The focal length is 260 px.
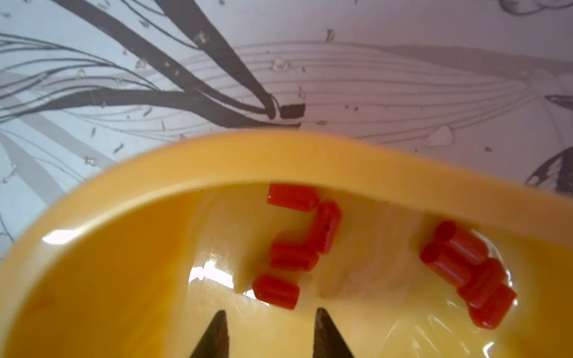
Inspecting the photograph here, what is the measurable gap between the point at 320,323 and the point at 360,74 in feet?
0.265

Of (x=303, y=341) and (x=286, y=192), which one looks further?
(x=303, y=341)

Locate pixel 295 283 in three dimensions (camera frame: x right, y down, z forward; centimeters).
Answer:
(0.3, 4.0, 10.5)

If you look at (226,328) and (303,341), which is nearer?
(226,328)

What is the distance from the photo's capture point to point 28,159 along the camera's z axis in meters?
0.094

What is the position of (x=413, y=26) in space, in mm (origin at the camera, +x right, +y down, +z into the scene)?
(42, -48, 90)

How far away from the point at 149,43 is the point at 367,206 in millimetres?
96

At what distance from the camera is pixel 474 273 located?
0.101m

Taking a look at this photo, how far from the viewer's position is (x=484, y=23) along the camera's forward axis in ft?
0.298

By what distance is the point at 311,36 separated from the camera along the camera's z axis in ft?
0.292

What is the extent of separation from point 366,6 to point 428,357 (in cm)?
13.5

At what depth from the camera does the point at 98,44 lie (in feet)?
0.282

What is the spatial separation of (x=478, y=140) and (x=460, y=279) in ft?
0.161

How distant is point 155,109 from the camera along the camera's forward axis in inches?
3.61

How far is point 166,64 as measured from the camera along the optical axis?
88 mm

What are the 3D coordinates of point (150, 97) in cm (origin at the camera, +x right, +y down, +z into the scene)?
(-5.0, -2.8, 9.1)

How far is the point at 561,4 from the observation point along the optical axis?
0.297ft

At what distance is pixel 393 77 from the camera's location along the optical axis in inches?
3.67

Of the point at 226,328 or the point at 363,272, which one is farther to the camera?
the point at 363,272

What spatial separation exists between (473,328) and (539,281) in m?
0.030

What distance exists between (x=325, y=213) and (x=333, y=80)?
4.5 centimetres
